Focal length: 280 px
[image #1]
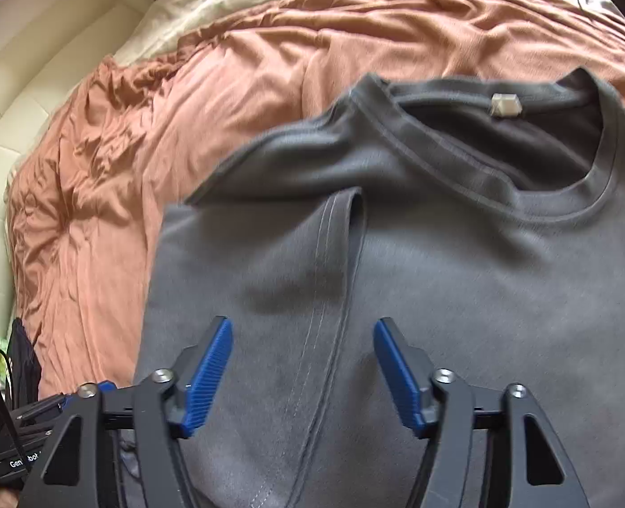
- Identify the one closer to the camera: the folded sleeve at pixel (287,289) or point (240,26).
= folded sleeve at pixel (287,289)
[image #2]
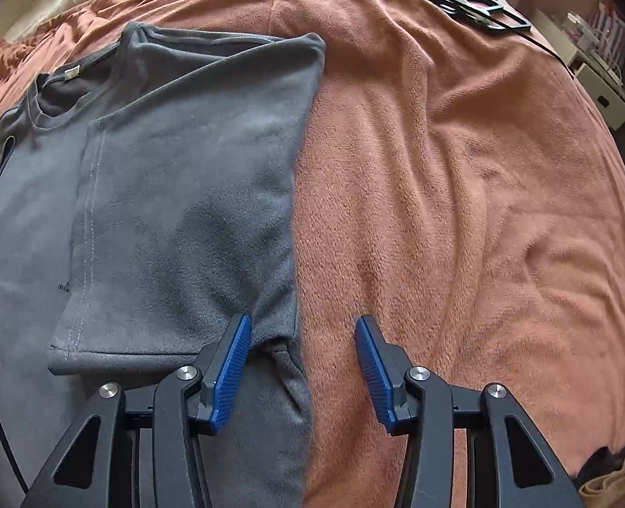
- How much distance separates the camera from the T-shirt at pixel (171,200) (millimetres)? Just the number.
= 142
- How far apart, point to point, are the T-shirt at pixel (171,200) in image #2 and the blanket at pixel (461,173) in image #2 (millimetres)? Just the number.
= 164
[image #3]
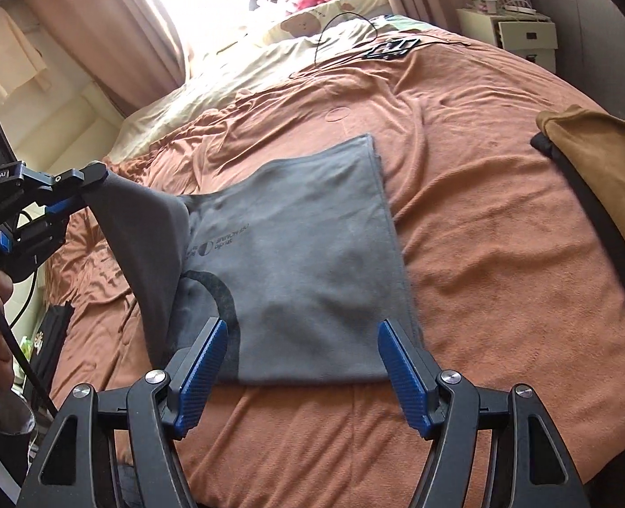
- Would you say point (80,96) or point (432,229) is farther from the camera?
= point (80,96)
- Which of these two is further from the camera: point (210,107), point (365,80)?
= point (210,107)
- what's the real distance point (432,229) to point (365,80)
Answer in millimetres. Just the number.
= 402
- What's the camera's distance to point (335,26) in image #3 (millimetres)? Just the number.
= 1140
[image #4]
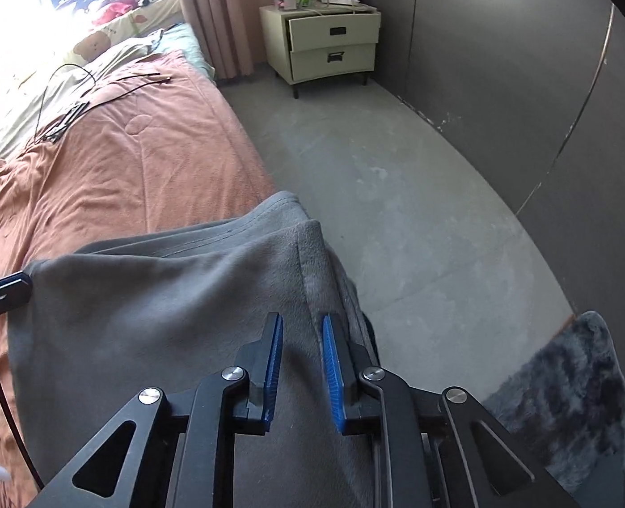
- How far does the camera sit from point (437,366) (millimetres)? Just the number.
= 655
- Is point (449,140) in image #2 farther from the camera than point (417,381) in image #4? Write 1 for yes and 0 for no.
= 0
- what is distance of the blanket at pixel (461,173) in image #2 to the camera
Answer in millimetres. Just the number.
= 140
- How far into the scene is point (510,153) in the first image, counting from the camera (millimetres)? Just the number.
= 132
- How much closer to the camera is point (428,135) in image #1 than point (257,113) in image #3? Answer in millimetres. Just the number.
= 487
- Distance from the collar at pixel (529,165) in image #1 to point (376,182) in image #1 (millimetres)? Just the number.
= 100
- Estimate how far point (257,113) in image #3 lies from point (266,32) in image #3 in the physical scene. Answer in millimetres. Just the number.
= 1016
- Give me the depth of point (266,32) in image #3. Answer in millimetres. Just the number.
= 1184
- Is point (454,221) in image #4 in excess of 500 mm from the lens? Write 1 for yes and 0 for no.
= 1
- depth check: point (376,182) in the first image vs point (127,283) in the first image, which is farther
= point (127,283) in the first image
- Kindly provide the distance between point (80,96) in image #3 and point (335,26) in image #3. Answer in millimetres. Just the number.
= 1594
